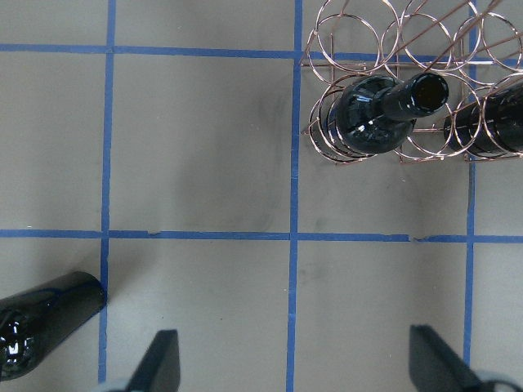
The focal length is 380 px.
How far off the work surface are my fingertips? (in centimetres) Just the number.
33.8
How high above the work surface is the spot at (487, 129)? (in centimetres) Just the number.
10.4
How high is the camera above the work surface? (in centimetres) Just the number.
49.7
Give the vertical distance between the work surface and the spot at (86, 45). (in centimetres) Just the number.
0.0
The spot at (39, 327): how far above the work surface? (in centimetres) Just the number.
15.0
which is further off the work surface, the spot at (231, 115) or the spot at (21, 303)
spot at (21, 303)
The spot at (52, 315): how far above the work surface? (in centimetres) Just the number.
12.8
